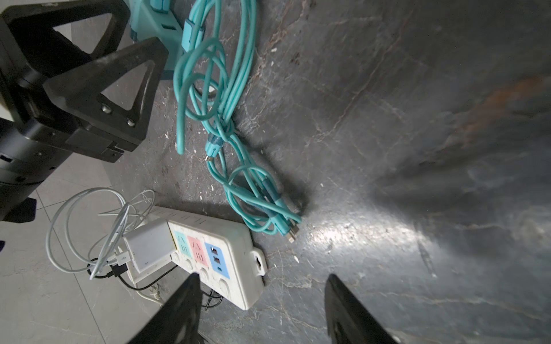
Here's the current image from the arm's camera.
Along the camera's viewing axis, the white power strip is 0.198 meters out.
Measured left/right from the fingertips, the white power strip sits 0.046 meters to the left.
